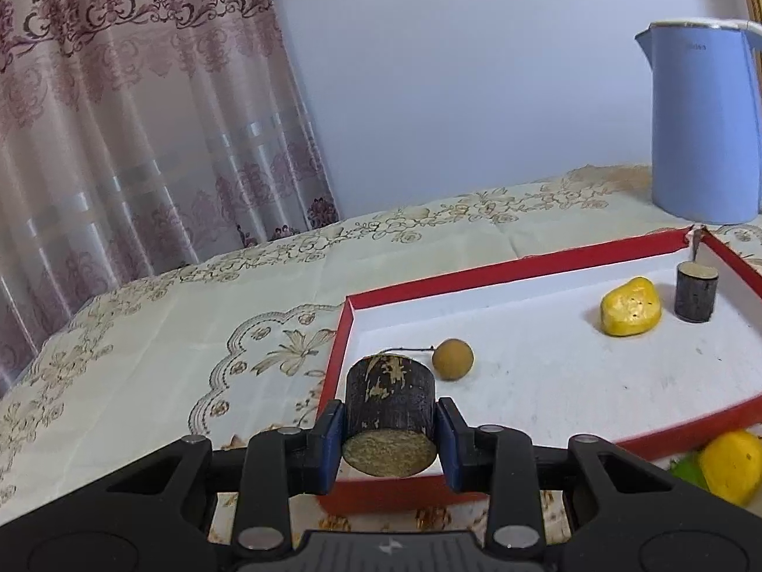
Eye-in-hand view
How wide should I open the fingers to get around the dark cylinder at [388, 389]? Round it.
I'd say 3 centimeters.
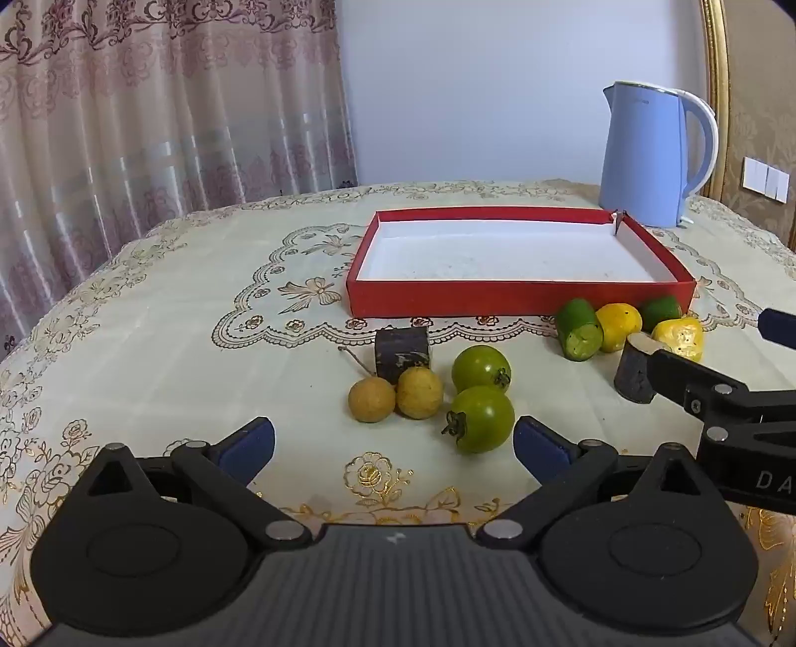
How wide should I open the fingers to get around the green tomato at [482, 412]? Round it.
I'd say 3 centimeters.
